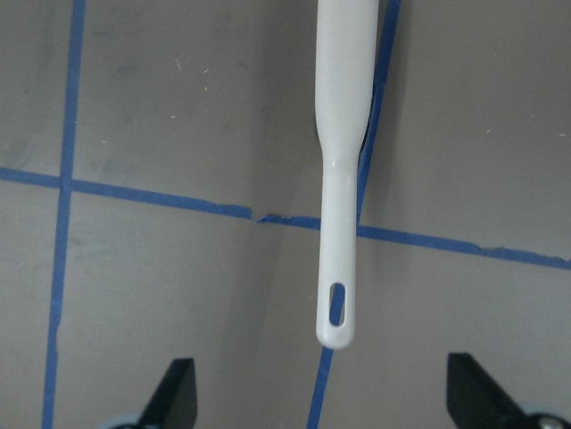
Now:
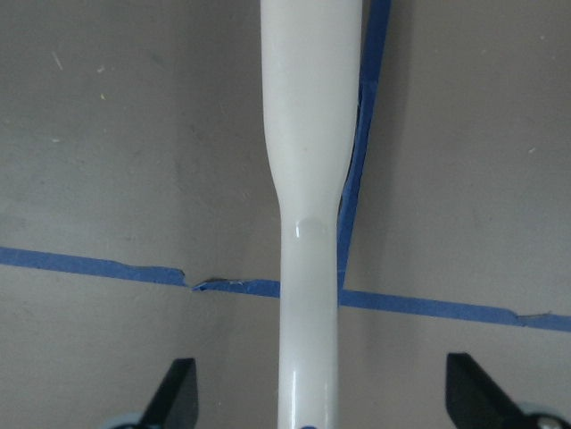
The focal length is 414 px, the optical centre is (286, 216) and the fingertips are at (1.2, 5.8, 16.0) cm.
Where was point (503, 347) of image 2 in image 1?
[470, 270]
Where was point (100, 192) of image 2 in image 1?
[200, 152]
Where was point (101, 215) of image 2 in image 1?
[199, 168]
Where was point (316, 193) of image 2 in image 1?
[346, 146]
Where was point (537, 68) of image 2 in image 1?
[492, 76]
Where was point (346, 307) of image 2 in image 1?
[361, 237]
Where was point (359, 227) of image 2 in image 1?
[370, 183]
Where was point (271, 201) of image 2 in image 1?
[312, 161]
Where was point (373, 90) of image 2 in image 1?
[382, 88]
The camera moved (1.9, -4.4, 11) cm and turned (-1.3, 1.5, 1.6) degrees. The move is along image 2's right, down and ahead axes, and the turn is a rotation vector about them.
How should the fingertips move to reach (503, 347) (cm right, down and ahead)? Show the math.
Match in image 1: (470, 270)
Lens distortion: small
Without the rotation = (470, 270) rotated by (1.3, -1.5, -1.6) degrees = (458, 255)
Parallax in y = 255 − 347 = -92 px
Pixels from centre = 255 − 216 = 39 px
Depth = (focal length × move down − pixels from centre × move ahead) ÷ parallax = (414 × (-4.4) − 39 × 11) ÷ (-92) = (-1821.6 − 429) ÷ (-92) = -2250.6 ÷ (-92) = 24.5 cm
Right of the camera = (x − centre x) × depth ÷ focal length = (503 − 286) × 24.5 ÷ 414 = 12.8 cm
Down from the camera = (y − centre y) × depth ÷ focal length = (347 − 216) × 24.5 ÷ 414 = 7.8 cm
From the fingertips = (right, down, depth) − fingertips = (12.8, 7.8, 24.5) − (1.2, 5.8, 16.0) = (11.6, 2.0, 8.5) cm
Would the fingertips close on that exact spot? no
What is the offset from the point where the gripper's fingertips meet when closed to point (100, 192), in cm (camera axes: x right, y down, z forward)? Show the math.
Match in image 1: (200, 152)
Lens distortion: small
Without the rotation = (200, 152) rotated by (1.3, -1.5, -1.6) degrees = (186, 145)
Parallax in x = 186 − 100 = 86 px
Pixels from centre = 186 − 286 = -100 px
Depth = (focal length × move right − pixels from centre × move ahead) ÷ parallax = (414 × 1.9 − (-100) × 11) ÷ 86 = (786.6 − (-1100)) ÷ 86 = 1886.6 ÷ 86 = 21.9 cm
Right of the camera = (x − centre x) × depth ÷ focal length = (100 − 286) × 21.9 ÷ 414 = -9.8 cm
Down from the camera = (y − centre y) × depth ÷ focal length = (192 − 216) × 21.9 ÷ 414 = -1.3 cm
From the fingertips = (right, down, depth) − fingertips = (-9.8, -1.3, 21.9) − (1.2, 5.8, 16.0) = (-11.0, -7.1, 5.9) cm
Would the fingertips close on that exact spot? no
